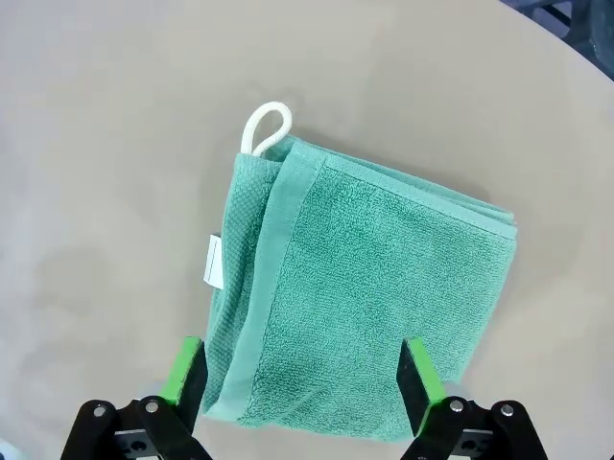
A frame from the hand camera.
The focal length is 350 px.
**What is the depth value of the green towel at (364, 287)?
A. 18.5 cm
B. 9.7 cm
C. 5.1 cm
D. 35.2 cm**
A

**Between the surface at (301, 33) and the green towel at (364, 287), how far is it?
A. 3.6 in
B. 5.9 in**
B

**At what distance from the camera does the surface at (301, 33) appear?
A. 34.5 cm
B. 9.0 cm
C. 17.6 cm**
C

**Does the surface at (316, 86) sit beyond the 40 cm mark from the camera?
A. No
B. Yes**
A

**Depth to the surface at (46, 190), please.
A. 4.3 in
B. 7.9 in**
B

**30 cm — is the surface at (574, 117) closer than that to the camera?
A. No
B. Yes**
B

